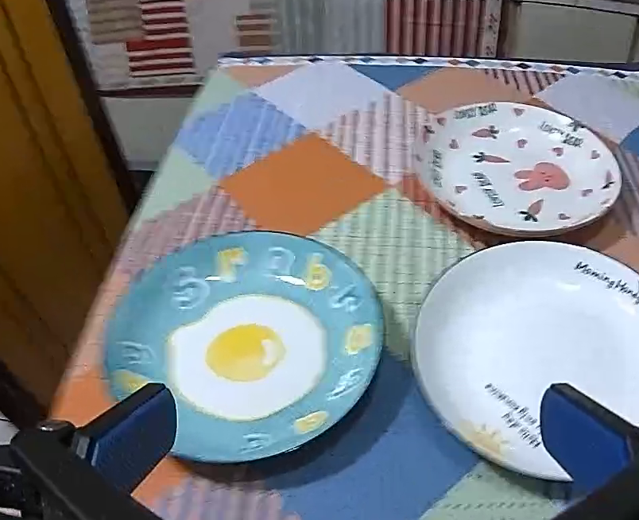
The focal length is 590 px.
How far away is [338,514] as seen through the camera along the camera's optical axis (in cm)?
33.5

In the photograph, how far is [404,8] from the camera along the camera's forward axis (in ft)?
4.440

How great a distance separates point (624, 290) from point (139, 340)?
36.5 cm

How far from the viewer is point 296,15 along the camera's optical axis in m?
1.398

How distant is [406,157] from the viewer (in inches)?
22.83

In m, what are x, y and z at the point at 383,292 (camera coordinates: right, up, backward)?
(0.050, -0.025, -0.459)

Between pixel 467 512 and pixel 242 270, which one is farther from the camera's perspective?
pixel 242 270

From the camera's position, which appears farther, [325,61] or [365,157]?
[325,61]

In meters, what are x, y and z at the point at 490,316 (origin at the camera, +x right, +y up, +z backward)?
(0.124, -0.042, -0.417)

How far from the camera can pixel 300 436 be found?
352 mm

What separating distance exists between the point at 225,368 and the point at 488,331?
7.44 inches

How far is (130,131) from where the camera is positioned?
169.6 cm

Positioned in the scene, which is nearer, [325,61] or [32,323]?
[32,323]

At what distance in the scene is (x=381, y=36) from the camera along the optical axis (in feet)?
4.642

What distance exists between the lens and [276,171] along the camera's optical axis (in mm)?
576

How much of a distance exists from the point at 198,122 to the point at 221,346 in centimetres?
32.3

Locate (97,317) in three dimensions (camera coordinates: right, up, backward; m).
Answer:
(-0.183, -0.047, -0.462)

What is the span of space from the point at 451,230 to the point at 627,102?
1.105 ft

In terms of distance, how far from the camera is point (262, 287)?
18.11 inches

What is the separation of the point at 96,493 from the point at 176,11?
153.9cm

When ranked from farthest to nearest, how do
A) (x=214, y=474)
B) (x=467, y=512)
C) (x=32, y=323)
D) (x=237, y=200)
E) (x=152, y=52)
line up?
(x=152, y=52), (x=32, y=323), (x=237, y=200), (x=214, y=474), (x=467, y=512)

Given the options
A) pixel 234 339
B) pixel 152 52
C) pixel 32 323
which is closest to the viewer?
pixel 234 339

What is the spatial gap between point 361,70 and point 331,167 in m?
0.206
